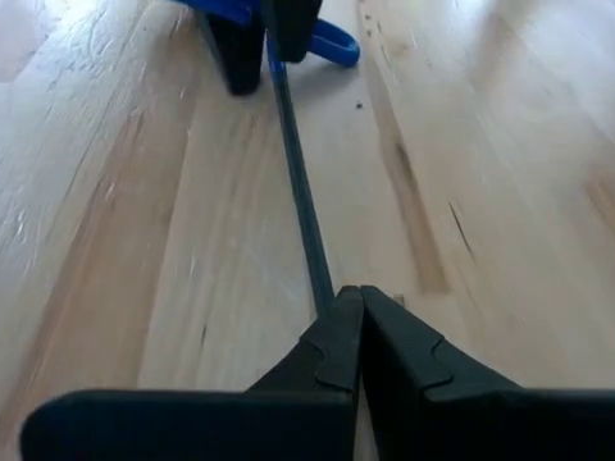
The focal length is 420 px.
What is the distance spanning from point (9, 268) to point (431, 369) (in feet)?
0.485

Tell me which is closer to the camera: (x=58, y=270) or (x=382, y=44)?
(x=58, y=270)

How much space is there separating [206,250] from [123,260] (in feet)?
0.095

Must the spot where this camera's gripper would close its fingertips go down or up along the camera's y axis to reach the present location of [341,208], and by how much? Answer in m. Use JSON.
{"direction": "up", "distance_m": 0.029}

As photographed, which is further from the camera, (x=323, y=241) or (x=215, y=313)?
(x=323, y=241)

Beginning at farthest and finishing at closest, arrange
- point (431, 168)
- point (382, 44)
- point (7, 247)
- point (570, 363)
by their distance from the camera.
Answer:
point (382, 44)
point (431, 168)
point (7, 247)
point (570, 363)

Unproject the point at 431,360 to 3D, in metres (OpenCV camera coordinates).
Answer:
(0.020, 0.021, 0.065)

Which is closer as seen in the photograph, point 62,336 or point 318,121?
point 62,336

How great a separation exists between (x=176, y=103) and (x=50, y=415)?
0.643ft

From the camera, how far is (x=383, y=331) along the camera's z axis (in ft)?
0.258

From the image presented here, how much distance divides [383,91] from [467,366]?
193mm

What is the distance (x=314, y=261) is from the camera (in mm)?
152

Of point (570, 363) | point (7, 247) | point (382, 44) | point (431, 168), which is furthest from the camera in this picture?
point (382, 44)

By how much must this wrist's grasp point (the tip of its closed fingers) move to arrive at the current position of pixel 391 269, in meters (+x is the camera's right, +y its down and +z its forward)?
(0.017, -0.006, 0.044)

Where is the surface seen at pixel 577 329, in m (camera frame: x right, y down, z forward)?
(0.094, 0.035, 0.139)

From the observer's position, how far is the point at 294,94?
8.67 inches

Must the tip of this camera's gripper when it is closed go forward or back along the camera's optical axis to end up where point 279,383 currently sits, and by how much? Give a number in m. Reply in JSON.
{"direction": "back", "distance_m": 0.050}

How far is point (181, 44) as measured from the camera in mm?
245

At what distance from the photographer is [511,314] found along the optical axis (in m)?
0.142

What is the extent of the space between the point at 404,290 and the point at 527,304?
0.147ft

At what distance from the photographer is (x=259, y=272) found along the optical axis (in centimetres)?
14.9

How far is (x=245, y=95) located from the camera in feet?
0.700

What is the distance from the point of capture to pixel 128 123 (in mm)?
198

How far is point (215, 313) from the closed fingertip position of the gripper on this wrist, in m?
0.053

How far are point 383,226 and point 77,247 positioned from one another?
115 millimetres

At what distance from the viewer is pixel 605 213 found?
0.177m

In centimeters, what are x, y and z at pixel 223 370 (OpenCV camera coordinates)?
(-2.5, 4.2, 12.5)
